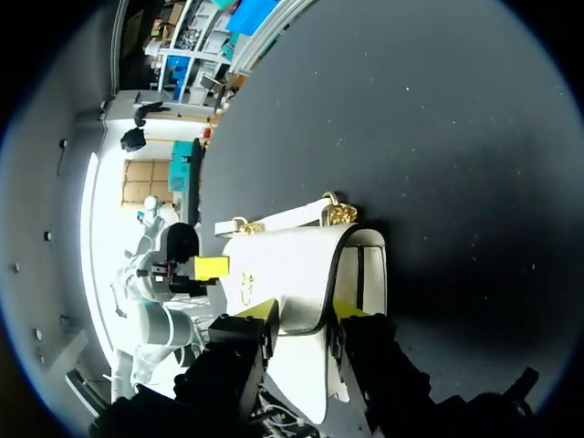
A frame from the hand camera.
Which one is closer to the lens, pixel x=221, y=135 or pixel x=254, y=143, in this image?
pixel x=254, y=143

Please tell me whether pixel x=432, y=152 or pixel x=269, y=178 is farther from the camera.
pixel x=269, y=178

Say the depth of pixel x=467, y=192. Give it in cm. Round it. Digits only.
8

For this image, determine the depth of pixel x=266, y=153. Give it in cm. Round it. Digits only.
25

Give the depth of pixel x=209, y=153 relative to the camera. Give it in cm. Round it. Digits only.
60

dist pixel x=432, y=152 to pixel x=266, y=153 in cm? Round it. Digits only.
21

Measure pixel x=269, y=178 to pixel x=209, y=153, straight line. Give it in cm. Round it. Digits only.
50

